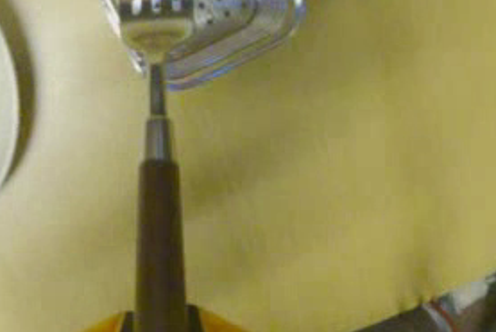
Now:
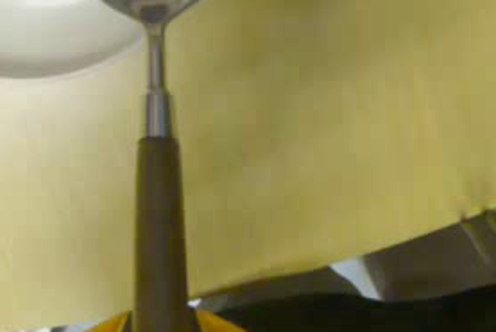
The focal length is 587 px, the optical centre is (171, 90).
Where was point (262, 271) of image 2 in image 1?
out of view
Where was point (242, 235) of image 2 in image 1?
out of view
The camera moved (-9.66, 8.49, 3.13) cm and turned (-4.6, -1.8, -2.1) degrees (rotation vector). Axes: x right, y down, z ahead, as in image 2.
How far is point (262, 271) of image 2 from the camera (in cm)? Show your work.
Same point in image 1: out of view, so can't triangulate
Estimated depth ≈ 36.5 cm
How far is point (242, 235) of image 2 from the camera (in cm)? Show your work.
Same point in image 1: out of view, so can't triangulate
Estimated depth ≈ 35.6 cm
